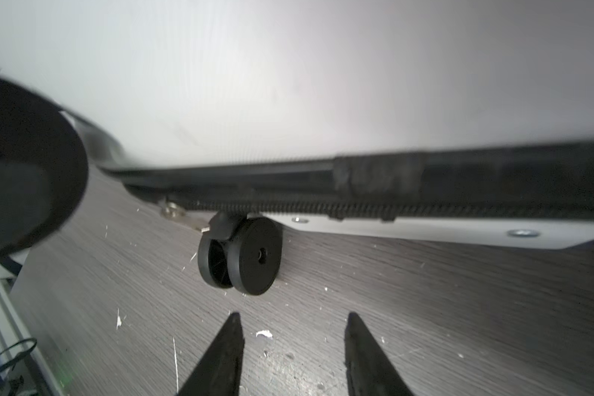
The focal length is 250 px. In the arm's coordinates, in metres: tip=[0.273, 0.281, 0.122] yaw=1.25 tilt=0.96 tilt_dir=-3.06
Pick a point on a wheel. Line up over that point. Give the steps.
Wheel: at (241, 261)
Spot straight below the gripper: (366, 307)
Error right in the picture ≈ -0.070 m
Error up in the picture ≈ 0.029 m
Picture right, in the arm's axes = (cos(yaw), sin(yaw)) = (cos(1.25), sin(1.25)) = (0.315, 0.949)
Picture up, in the arm's axes = (-sin(yaw), cos(yaw)) = (-0.949, 0.315)
Move = error right × picture right + error up × picture up = -0.070 × (0.315, 0.949) + 0.029 × (-0.949, 0.315) = (-0.050, -0.057) m
Target = tip + move = (0.273, 0.281) + (-0.050, -0.057) = (0.223, 0.224) m
Length of the move = √((-0.050)² + (-0.057)²) = 0.076 m
Already lined up (within 0.02 m)? 0.076 ≥ 0.02, so no
